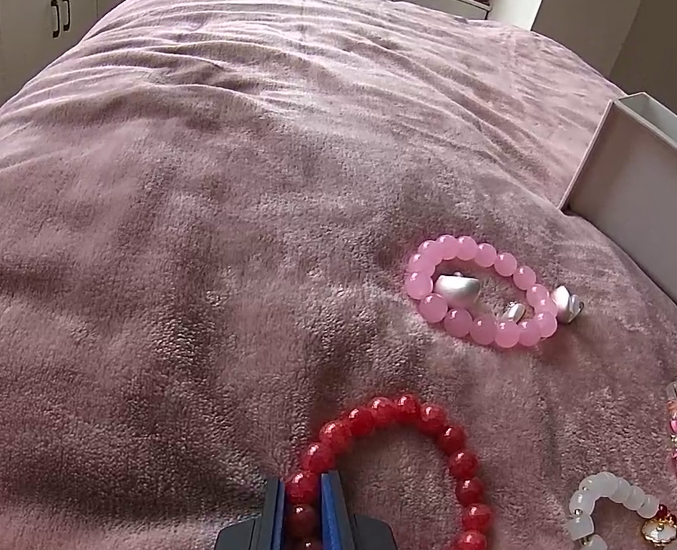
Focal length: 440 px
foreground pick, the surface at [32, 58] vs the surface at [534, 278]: surface at [534, 278]
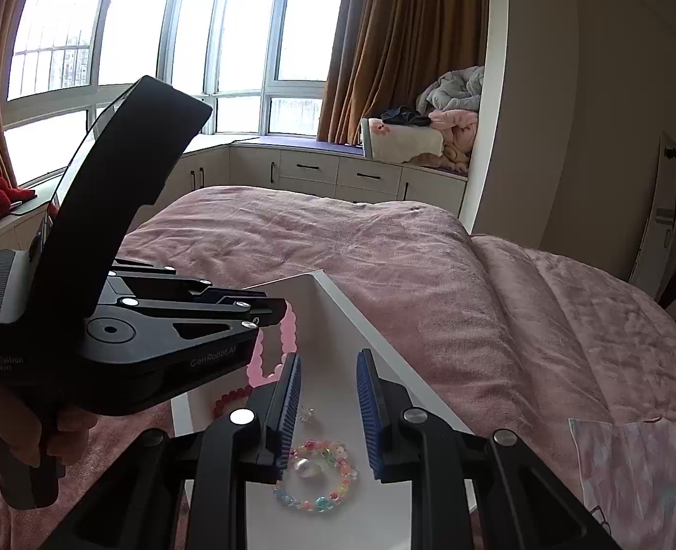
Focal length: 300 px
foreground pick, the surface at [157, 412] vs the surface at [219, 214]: surface at [157, 412]
